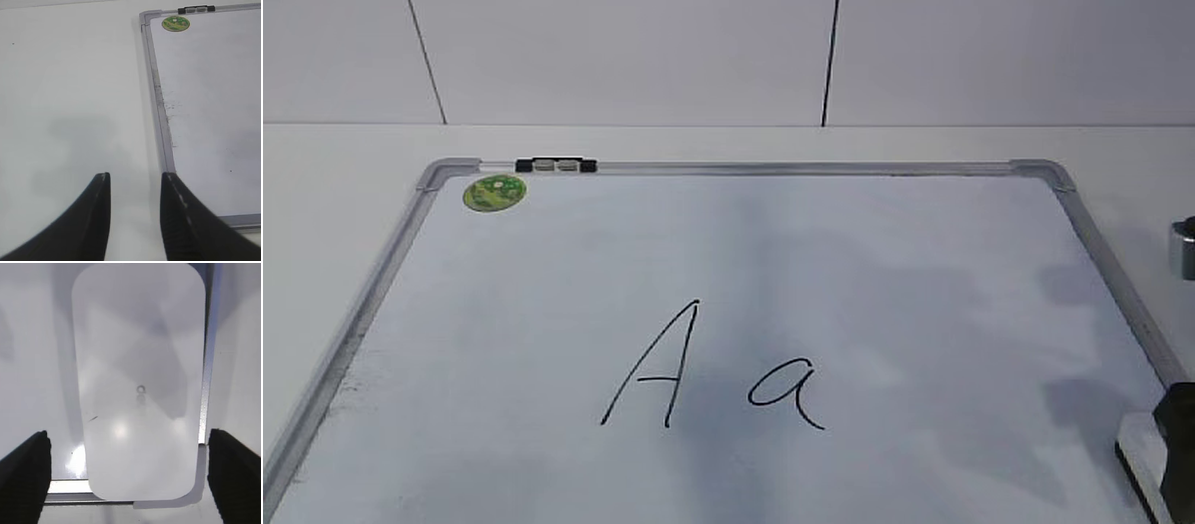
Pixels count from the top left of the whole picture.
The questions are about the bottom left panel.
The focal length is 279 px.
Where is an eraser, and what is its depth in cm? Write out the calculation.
Pixel: (139, 380)
Edge pixels: (78, 382), (200, 382)
Size in pixels = 200 - 78 = 122 px
True size: about 6.0 cm
Depth = focal length * true size / size in pixels = 279 * 6.0 / 122 = 13.7 cm
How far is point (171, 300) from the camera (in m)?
0.129
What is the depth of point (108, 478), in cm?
15.8
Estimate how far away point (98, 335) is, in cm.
13.1
